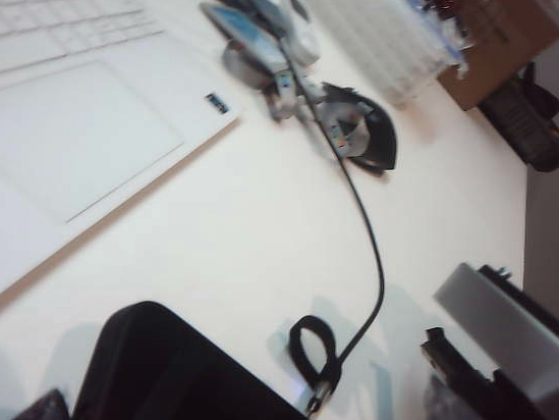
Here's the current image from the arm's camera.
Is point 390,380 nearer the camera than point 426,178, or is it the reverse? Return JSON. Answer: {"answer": "point 390,380"}
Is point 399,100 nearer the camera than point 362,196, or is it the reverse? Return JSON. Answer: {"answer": "point 362,196"}
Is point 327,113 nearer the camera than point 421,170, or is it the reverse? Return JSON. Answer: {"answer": "point 327,113"}
